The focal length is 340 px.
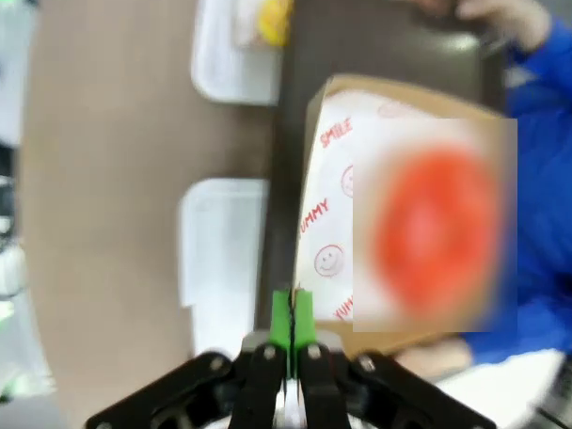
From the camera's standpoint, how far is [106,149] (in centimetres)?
41.6

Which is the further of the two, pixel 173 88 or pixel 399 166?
pixel 173 88

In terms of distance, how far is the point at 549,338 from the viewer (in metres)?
0.387

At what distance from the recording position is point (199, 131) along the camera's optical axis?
1.497 ft

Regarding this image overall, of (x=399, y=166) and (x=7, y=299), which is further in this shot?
(x=7, y=299)

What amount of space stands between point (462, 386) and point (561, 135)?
793 millimetres

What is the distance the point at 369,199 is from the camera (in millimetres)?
154

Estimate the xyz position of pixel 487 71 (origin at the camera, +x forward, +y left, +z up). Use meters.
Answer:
(0.339, -0.246, 0.175)

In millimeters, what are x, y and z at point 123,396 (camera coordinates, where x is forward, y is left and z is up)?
(481, 280, -313)

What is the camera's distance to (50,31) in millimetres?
350

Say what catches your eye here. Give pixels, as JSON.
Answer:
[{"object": "red donut", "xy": [436, 221]}]

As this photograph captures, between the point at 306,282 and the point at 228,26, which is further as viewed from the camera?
the point at 228,26

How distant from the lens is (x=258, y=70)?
1.495 ft

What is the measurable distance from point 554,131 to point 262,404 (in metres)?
0.582

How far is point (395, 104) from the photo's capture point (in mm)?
153

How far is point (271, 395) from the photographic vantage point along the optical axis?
81 millimetres

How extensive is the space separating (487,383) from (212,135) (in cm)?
113.1

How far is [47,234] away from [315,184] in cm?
43.8
